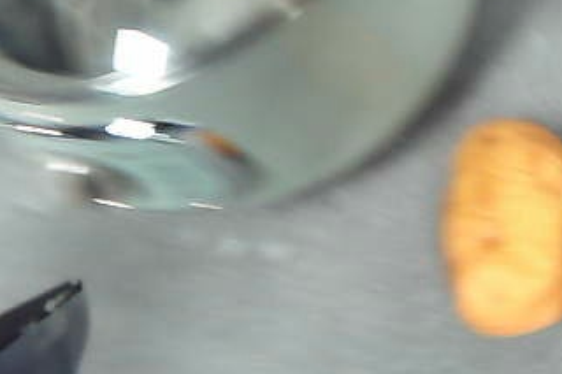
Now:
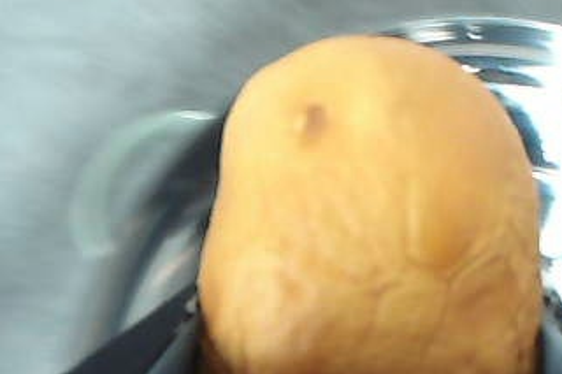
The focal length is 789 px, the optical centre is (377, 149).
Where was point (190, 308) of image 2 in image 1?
on the gripper
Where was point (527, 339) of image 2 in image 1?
on the gripper
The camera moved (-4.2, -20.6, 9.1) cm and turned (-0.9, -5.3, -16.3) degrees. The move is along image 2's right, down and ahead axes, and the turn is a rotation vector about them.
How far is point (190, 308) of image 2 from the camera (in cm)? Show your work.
In image 1: it moves with the camera, so can't triangulate
Estimated depth ≈ 11.7 cm
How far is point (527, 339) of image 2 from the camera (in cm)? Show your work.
In image 1: it moves with the camera, so can't triangulate
Estimated depth ≈ 10.9 cm
